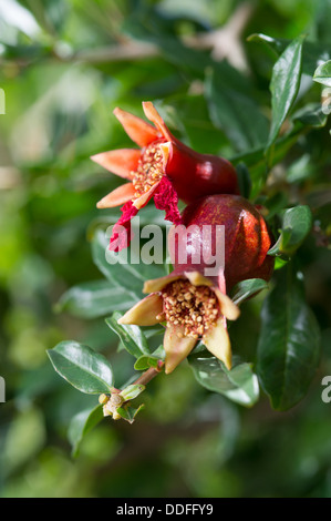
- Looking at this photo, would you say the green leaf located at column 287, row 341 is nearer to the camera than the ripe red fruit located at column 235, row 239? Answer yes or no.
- No.
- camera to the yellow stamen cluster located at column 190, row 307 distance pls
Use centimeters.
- Its depth is about 22.3 centimeters.
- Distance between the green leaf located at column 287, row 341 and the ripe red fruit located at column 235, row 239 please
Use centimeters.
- Close to 5.2 centimeters.
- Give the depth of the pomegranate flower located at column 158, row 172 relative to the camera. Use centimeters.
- I'd say 23.8 centimeters.
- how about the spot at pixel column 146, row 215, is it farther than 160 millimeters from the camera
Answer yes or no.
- Yes.
